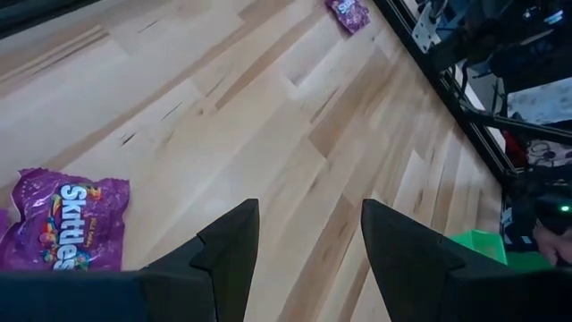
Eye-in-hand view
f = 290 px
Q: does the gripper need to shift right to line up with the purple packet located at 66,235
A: No.
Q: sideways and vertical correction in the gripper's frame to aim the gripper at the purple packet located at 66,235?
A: In the gripper frame, pointing the fingers straight at the purple packet located at 66,235 calls for a shift of 15.9 cm to the left and 5.6 cm down.
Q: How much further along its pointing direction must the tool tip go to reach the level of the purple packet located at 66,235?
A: Along where the gripper points, the separation between its tips and the purple packet located at 66,235 is 6.7 cm.
